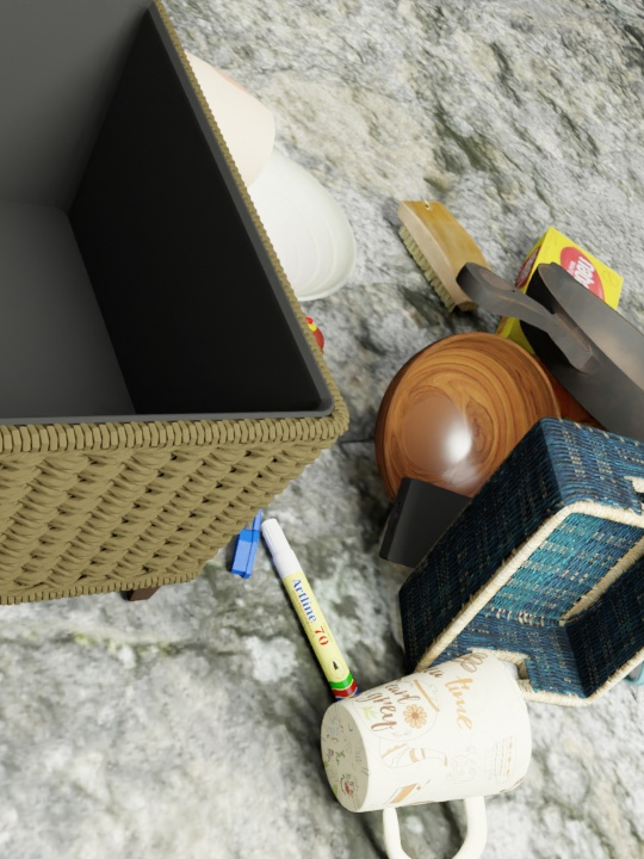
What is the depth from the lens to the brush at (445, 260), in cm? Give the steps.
Edges: (401, 201), (475, 307)
True size parallel to the image plane: about 11.4 cm
Size in the image = sqrt((475 - 401)^2 + (307 - 201)^2) = 129 px
Focal length: about 1090 px
Depth = focal length * true size / size in the image = 1090 * 11.4 / 129 = 96.3 cm
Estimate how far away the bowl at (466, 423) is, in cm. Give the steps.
Edges: (377, 414), (560, 414)
True size parallel to the image plane: about 13.0 cm
Size in the image = 560 - 377 = 183 px
Depth = focal length * true size / size in the image = 1090 * 13.0 / 183 = 77.4 cm
